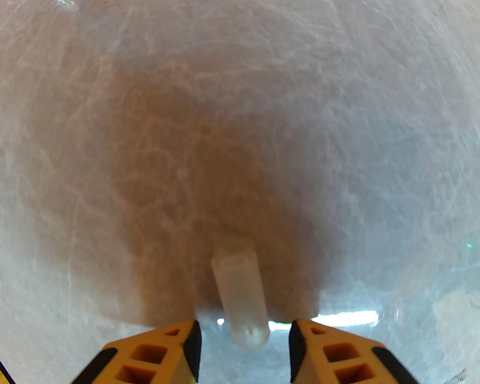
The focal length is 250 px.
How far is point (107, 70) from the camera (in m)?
0.075
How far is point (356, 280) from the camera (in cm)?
9.3
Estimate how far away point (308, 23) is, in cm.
7.4
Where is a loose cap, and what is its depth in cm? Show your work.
Position in the image: (242, 295)
Edge pixels: (221, 303), (264, 293)
Size in the image = √((264 − 221)² + (303 − 293)²) = 44 px
True size ≈ 1.6 cm
Distance from the camera = focal length × true size ÷ size in the image = 250 × 1.6 ÷ 44 = 9.1 cm
